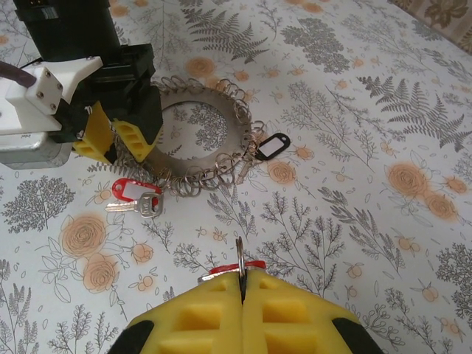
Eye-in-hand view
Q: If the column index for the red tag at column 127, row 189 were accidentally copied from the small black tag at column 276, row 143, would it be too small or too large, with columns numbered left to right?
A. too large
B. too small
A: A
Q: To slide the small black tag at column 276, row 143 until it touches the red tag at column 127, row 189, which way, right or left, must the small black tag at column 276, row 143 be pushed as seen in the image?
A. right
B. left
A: B
